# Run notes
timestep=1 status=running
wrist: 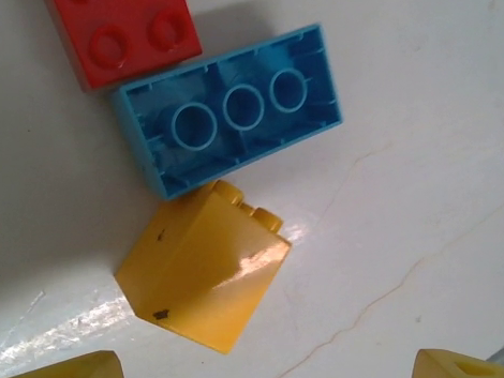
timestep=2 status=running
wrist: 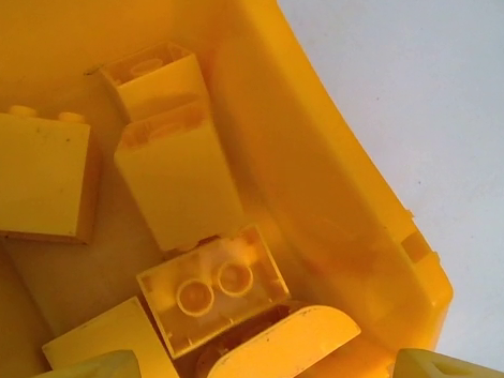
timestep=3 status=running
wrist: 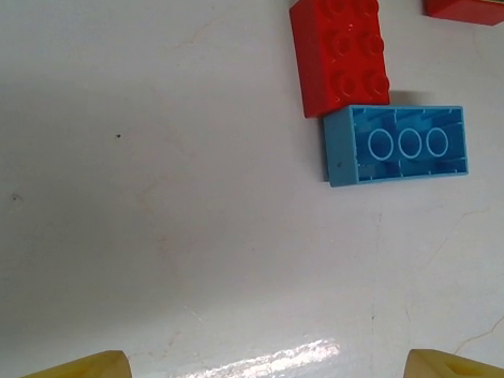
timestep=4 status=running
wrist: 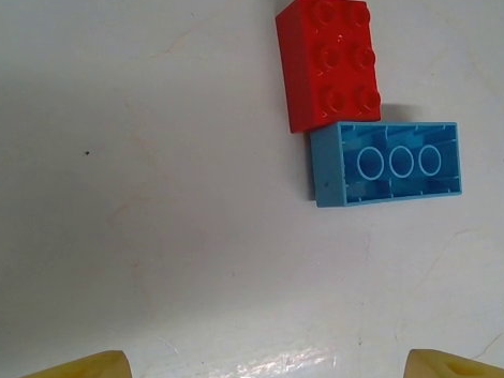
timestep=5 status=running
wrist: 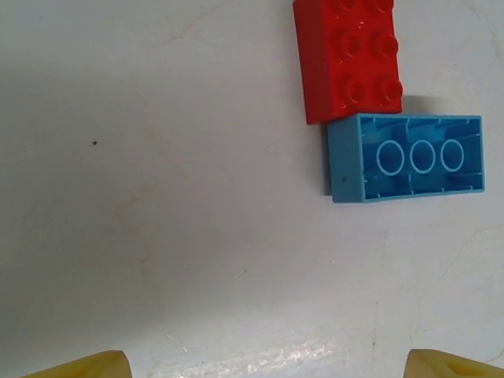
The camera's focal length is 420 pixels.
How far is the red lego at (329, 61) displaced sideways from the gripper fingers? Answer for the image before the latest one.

Right by 24 mm.

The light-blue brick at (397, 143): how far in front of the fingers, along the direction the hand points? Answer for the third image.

About 103 mm.

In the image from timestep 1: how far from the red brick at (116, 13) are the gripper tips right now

About 93 mm.

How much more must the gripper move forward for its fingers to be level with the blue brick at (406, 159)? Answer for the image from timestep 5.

About 83 mm.

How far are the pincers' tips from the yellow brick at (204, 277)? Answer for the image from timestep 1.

About 33 mm.

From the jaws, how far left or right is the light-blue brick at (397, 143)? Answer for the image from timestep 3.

Right by 55 mm.

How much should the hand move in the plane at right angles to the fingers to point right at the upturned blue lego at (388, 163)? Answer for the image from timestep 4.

Right by 48 mm and up by 19 mm.

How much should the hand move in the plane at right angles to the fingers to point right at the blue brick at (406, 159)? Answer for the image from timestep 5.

Right by 53 mm and up by 23 mm.

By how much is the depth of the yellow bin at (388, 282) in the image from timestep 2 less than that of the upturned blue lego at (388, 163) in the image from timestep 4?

38 mm.

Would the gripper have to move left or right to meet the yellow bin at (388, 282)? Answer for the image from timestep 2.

Right.

